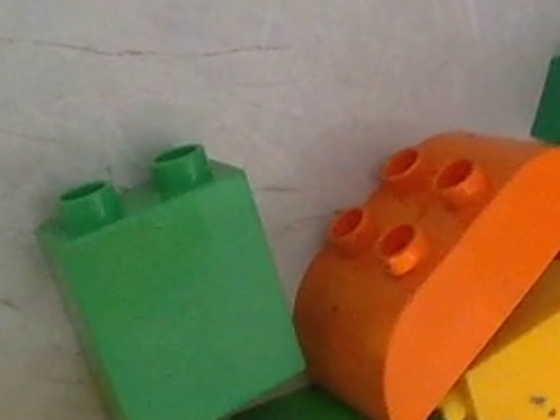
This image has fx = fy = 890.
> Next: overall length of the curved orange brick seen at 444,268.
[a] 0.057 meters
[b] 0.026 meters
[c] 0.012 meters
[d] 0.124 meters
[a]
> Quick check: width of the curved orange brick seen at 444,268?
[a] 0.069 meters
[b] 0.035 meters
[b]
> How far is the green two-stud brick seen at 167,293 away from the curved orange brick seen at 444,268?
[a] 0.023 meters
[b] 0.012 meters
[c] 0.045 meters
[c]
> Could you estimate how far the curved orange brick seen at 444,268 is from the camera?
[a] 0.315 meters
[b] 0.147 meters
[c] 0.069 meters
[b]
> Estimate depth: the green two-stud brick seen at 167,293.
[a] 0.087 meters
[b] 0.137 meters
[b]
